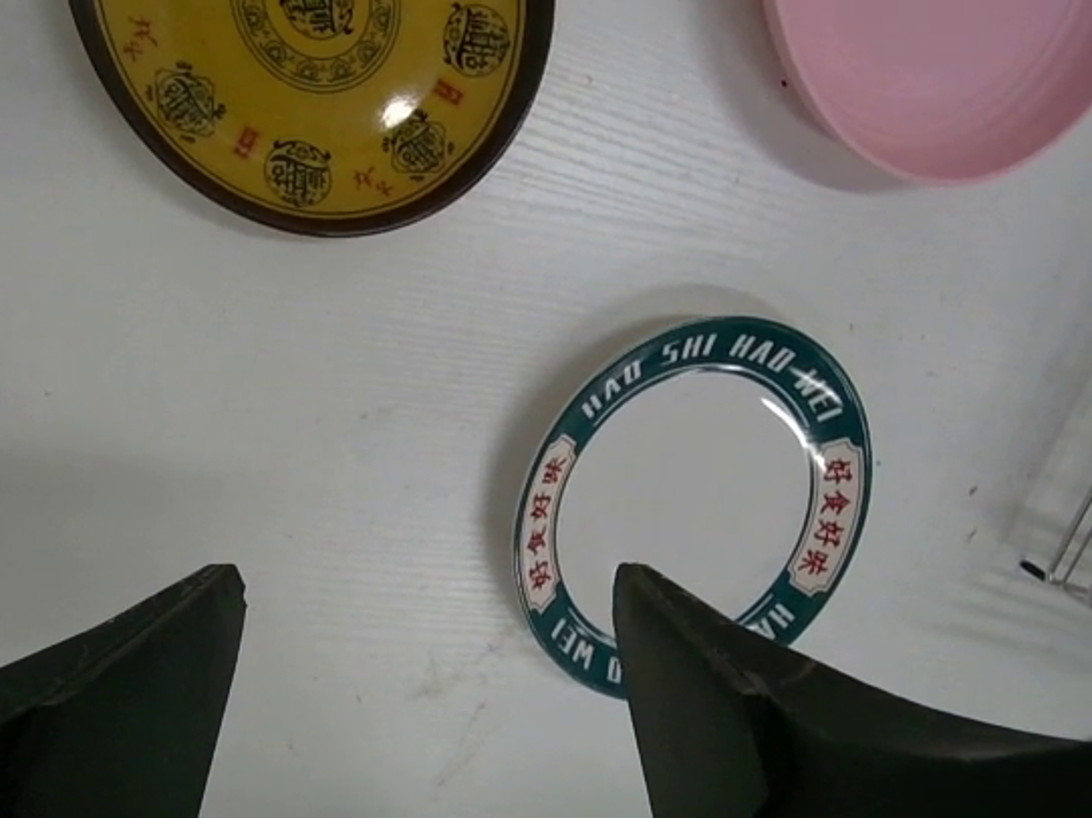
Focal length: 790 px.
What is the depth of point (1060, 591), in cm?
46.1
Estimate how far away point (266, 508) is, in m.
0.30
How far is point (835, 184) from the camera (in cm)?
33.0
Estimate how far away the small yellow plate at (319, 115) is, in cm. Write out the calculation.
Real size ≈ 12.8 cm
Edges: (125, 117), (522, 117)
Size in the image = 522 − 125 = 397 px
Distance from the camera = focal length × real size / size in the image = 790 × 12.8 / 397 = 25.5 cm
